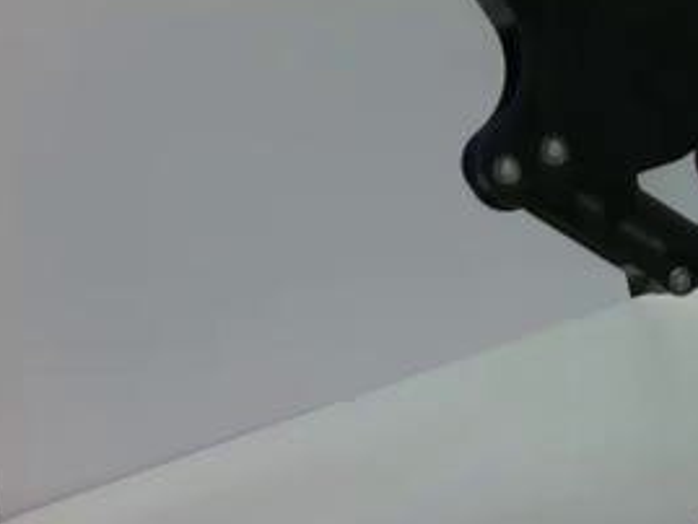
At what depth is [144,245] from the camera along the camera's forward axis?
863 mm

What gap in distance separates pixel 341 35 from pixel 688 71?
0.615 m

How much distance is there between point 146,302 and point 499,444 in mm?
228

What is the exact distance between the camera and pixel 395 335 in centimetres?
92.3

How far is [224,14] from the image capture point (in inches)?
34.23

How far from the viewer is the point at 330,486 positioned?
74.3 cm

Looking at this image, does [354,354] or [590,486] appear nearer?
[590,486]

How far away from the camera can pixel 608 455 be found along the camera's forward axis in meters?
0.675

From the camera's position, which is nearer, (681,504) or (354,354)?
(681,504)

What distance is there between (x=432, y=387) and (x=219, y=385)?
0.117 meters

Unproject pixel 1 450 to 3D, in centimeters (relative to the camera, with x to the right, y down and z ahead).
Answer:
(-17.6, 9.6, 84.2)

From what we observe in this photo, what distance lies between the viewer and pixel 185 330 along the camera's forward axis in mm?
875

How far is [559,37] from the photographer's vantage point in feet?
0.956

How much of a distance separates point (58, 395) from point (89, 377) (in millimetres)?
18

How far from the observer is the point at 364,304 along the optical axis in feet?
3.000

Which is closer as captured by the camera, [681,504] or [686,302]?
[681,504]

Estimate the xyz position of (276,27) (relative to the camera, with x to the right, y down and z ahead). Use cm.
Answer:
(-4.0, -13.1, 88.2)

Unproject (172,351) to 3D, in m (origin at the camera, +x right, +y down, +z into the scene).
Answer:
(-0.094, 0.048, 0.873)

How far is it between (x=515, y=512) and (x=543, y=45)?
371mm

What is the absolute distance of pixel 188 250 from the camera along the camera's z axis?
2.860 feet

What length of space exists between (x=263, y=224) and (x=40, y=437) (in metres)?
0.162
